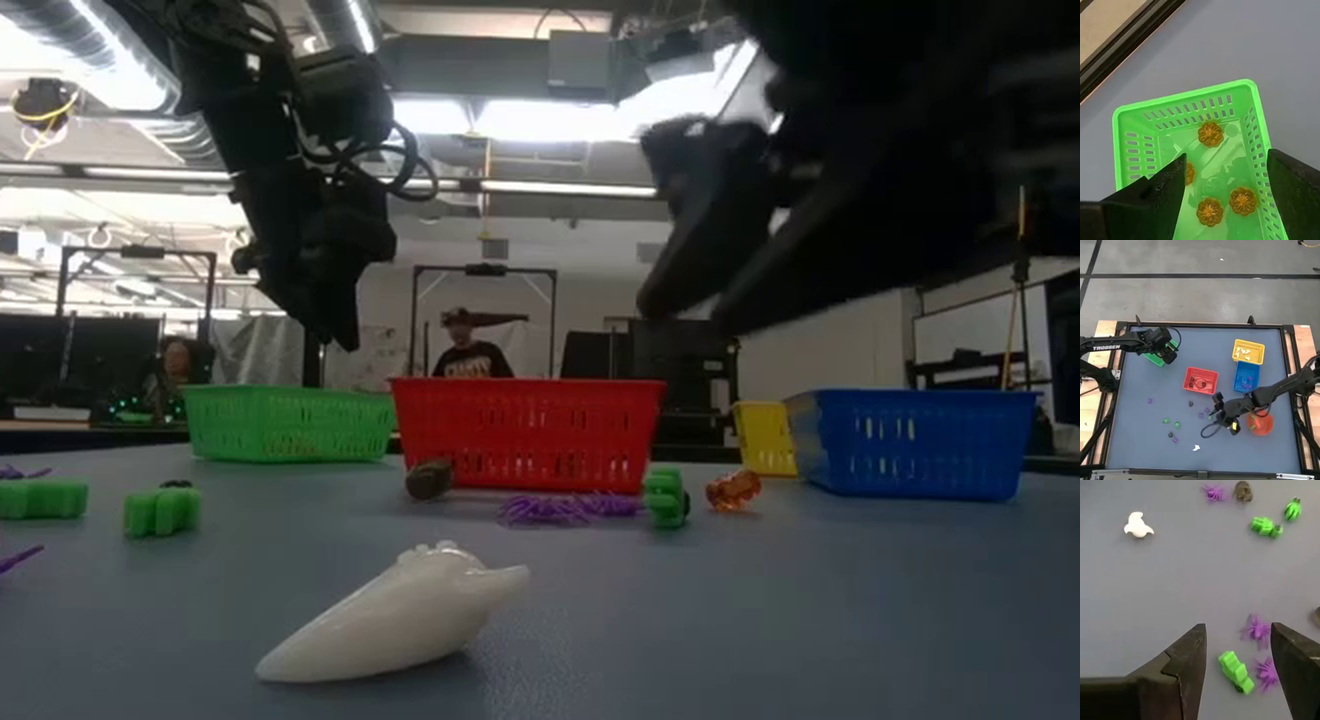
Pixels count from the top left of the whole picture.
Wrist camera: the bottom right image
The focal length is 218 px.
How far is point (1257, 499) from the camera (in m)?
0.26
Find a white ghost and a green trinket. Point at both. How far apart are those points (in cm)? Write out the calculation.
White ghost: at (1138, 525), depth: about 19.2 cm
Green trinket: at (1236, 670), depth: about 15.8 cm
Offset in the image plane: about 14.5 cm
Depth offset = 19.2 - 15.8 = 3.4 cm
Total distance = sqrt(offset in the image plane^2 + depth offset^2) = sqrt(14.5^2 + 3.4^2) = 14.9 cm
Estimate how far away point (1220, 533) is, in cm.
22.6
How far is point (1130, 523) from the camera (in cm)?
19.1
